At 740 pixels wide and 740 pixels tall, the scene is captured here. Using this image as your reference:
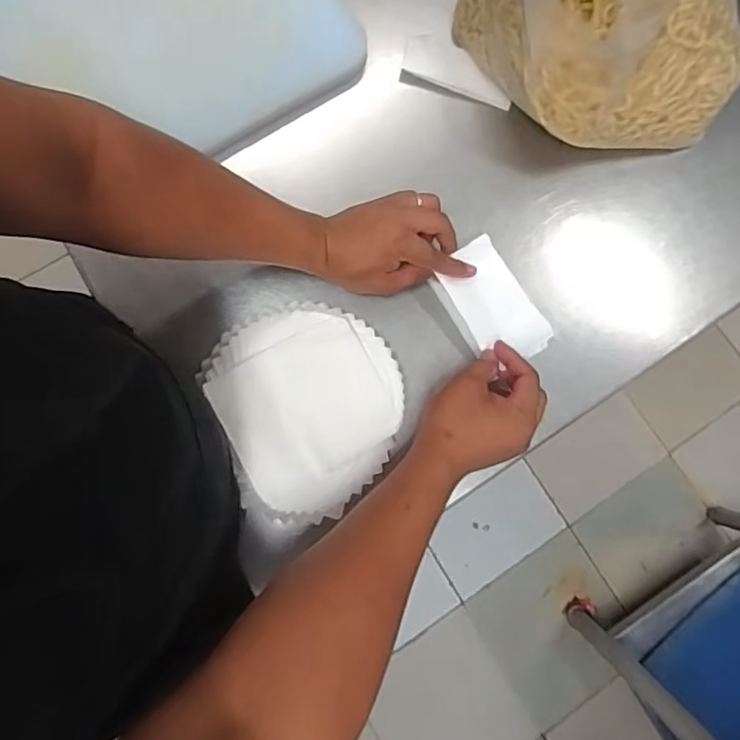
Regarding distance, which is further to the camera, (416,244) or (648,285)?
(648,285)

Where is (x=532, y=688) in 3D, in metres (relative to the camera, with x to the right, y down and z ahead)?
(0.349, 0.661, 1.424)

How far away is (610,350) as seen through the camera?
2.072 ft

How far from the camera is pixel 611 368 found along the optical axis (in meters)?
0.629

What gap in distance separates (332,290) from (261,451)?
0.181 m

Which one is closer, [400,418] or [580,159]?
[400,418]

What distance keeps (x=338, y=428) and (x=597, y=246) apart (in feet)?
1.133

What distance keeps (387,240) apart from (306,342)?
0.423ft

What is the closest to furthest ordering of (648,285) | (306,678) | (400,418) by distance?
(306,678) → (400,418) → (648,285)

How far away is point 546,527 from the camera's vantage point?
145.2cm

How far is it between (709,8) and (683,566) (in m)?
1.245

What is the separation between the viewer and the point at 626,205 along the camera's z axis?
635mm

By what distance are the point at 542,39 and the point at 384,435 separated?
0.407m

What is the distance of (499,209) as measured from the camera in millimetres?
639

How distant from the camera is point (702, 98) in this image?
22.98 inches

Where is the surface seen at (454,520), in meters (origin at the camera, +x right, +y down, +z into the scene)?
(0.195, 0.327, 1.455)

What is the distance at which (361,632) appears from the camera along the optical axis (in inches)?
16.22

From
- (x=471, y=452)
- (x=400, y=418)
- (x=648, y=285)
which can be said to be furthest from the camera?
(x=648, y=285)

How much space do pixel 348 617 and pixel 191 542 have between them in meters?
0.116

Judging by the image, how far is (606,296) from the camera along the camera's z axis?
2.089 ft

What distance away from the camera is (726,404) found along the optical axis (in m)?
1.463

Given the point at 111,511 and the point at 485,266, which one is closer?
the point at 111,511

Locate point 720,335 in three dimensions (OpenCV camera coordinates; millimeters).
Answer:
(830, -98, 1414)
